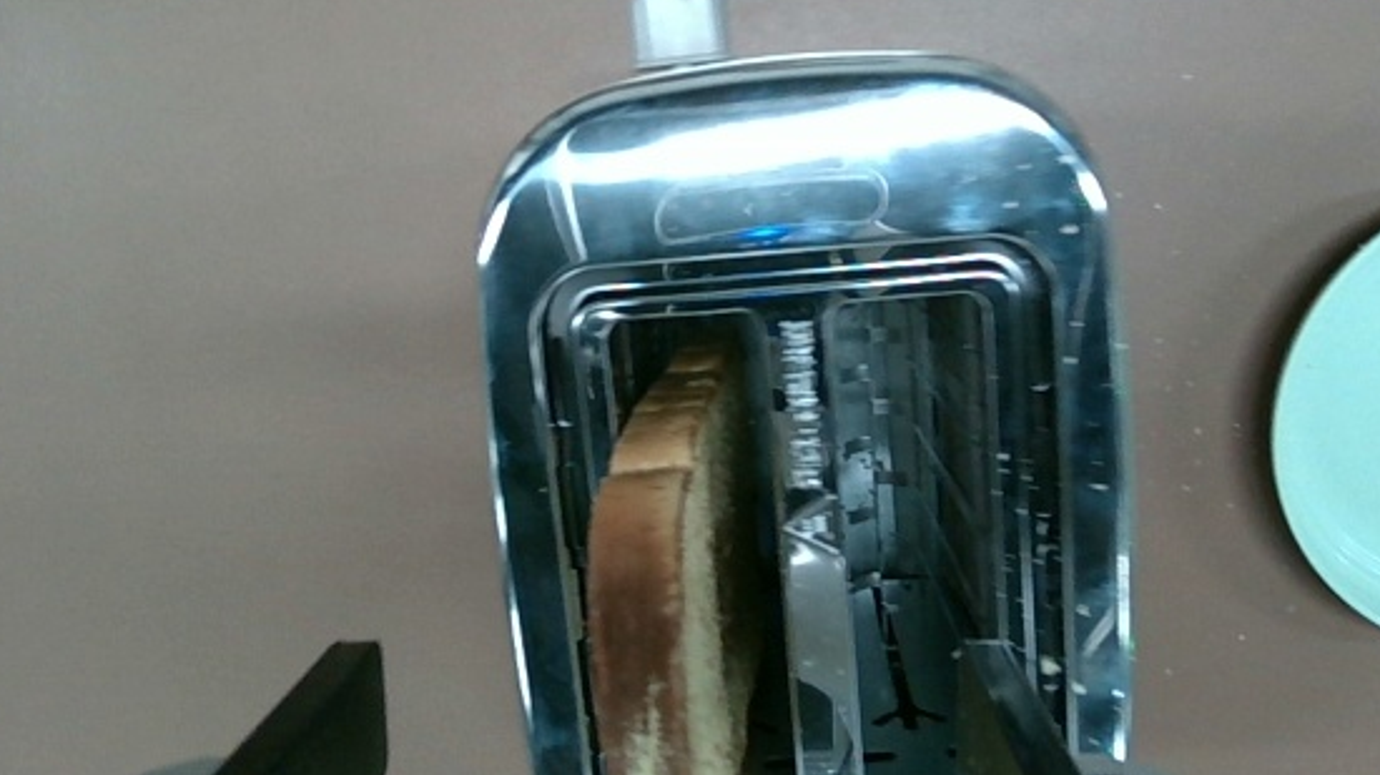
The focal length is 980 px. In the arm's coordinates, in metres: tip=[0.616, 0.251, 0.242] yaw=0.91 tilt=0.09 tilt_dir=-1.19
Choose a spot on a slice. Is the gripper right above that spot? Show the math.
Slice: pixel (673, 598)
Spot straight below the gripper: (692, 576)
Offset right in the image ≈ -0.004 m
Offset up in the image ≈ -0.002 m
Image right, in the arm's axes = (cos(yaw), sin(yaw)) = (cos(0.91), sin(0.91)) = (0.614, 0.790)
Image up, in the arm's axes = (-sin(yaw), cos(yaw)) = (-0.790, 0.614)
Move = offset right · image right + offset up · image up = -0.004 · (0.614, 0.790) + (-0.002) · (-0.790, 0.614) = (-0.001, -0.004) m
New position = tip + move = (0.616, 0.251) + (-0.001, -0.004) = (0.615, 0.247) m
Length of the move = √((-0.001)² + (-0.004)²) = 0.004 m
Lined up (within 0.02 m)? 0.004 < 0.02, so yes
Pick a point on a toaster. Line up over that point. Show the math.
Toaster: pixel (874, 219)
Spot straight below the gripper: (692, 576)
Offset right in the image ≈ 0.039 m
Offset up in the image ≈ 0.068 m
Image right, in the arm's axes = (cos(yaw), sin(yaw)) = (cos(0.91), sin(0.91)) = (0.614, 0.790)
Image up, in the arm's axes = (-sin(yaw), cos(yaw)) = (-0.790, 0.614)
Move = offset right · image right + offset up · image up = 0.039 · (0.614, 0.790) + 0.068 · (-0.790, 0.614) = (-0.030, 0.073) m
New position = tip + move = (0.616, 0.251) + (-0.030, 0.073) = (0.586, 0.324) m
Length of the move = √((-0.030)² + 0.073²) = 0.079 m
Lined up before the move (within 0.02 m)? 0.079 ≥ 0.02, so no
